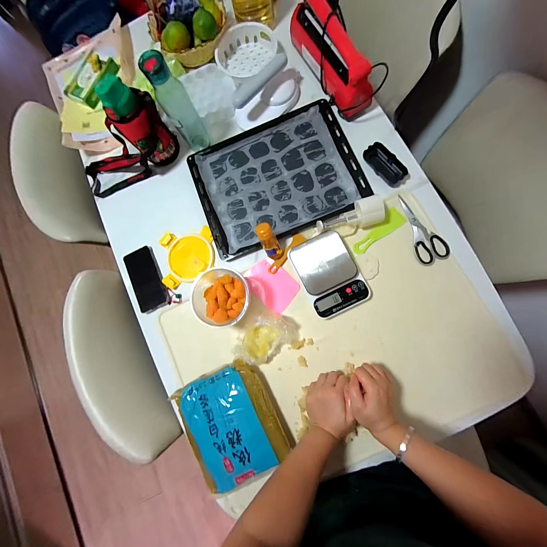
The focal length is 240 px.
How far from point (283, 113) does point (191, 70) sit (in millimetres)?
292

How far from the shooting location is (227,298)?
0.513 metres

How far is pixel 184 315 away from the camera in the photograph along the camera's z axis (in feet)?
2.009

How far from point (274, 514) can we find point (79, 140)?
939 millimetres

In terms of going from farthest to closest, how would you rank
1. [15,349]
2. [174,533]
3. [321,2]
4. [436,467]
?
1. [15,349]
2. [174,533]
3. [321,2]
4. [436,467]

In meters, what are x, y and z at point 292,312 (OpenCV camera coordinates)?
(0.045, 0.091, 0.572)

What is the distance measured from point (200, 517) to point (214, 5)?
2104 mm

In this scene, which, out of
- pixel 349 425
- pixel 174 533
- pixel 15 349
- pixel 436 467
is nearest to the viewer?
pixel 436 467

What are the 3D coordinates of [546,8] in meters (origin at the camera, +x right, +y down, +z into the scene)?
(0.583, -0.568, 0.523)

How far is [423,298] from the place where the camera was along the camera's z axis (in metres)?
0.553

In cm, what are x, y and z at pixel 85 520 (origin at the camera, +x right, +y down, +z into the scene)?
(-90.4, 118.9, 117.6)

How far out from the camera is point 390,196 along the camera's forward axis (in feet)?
1.923

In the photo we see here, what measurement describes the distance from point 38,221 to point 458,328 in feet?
3.290

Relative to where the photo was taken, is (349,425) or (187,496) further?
(187,496)

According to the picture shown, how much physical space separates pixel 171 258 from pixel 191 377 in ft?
0.977

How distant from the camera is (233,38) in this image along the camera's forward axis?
0.668m

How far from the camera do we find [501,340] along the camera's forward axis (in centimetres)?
51.3

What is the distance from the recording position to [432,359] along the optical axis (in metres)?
0.532

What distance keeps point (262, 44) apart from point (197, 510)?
6.659ft

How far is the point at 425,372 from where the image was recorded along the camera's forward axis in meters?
0.524

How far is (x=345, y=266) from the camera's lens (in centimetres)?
54.2

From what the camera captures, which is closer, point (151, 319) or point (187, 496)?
point (151, 319)
